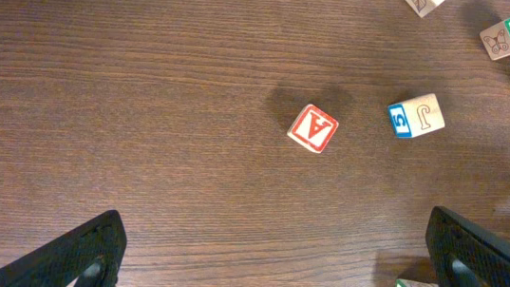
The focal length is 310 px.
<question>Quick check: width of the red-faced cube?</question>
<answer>Approximately 3.1 cm</answer>
